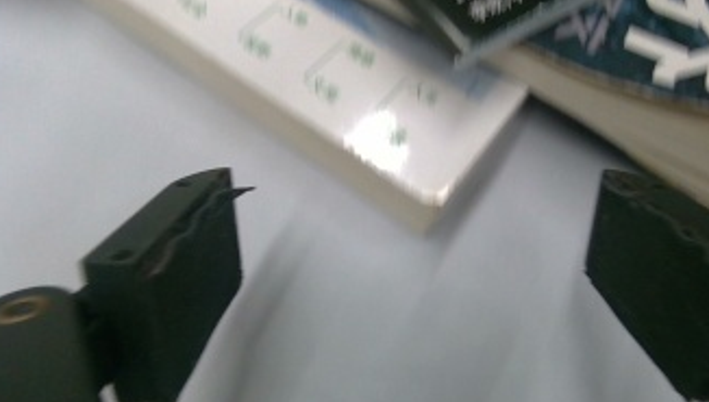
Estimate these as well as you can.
I'm wondering how far the white-backed issue seen at (316, 83) is from the point at (690, 277). In millimeters, please. Number only.
90
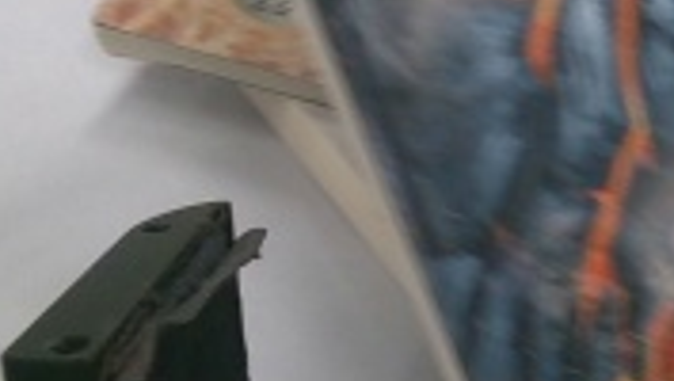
I'm wondering how far the point at (295, 70) is from the point at (416, 356). In millimeters, please. Number only.
69
